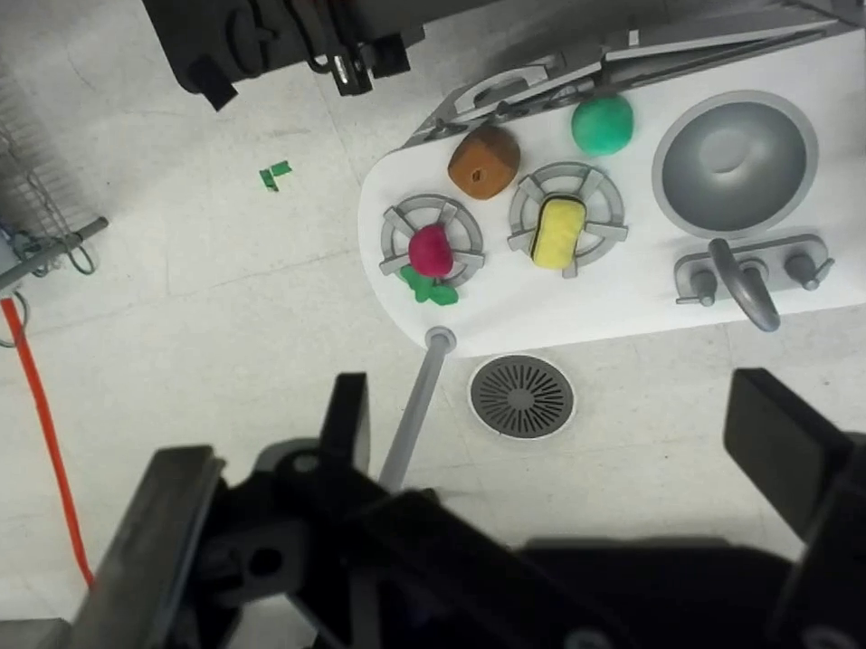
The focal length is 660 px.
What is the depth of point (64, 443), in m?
2.02
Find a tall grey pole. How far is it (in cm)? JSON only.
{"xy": [416, 406], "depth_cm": 83.6}
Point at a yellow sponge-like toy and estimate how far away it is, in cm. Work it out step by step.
Position in the image: (557, 233)
Edges: (549, 269), (567, 198)
Size in the image = sqrt((567 - 549)^2 + (269 - 198)^2) = 73 px
True size ≈ 8.3 cm
Depth = focal length * true size / size in the image = 660 * 8.3 / 73 = 75.0 cm
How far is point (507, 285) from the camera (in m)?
0.88
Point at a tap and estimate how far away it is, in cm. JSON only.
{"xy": [745, 285], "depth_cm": 62.0}
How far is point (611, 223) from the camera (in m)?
0.80
